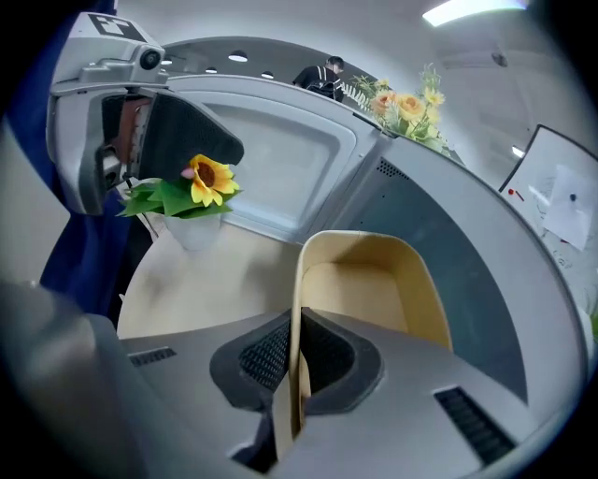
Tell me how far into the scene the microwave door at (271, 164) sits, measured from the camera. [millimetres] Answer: 195 millimetres
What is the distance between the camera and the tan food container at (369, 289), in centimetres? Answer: 13.5 centimetres
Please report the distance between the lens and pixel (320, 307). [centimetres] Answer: 12.8 centimetres
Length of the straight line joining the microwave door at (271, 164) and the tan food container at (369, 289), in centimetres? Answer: 21.0 centimetres
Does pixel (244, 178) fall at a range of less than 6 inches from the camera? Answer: No
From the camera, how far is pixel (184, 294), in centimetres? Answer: 16.7 centimetres
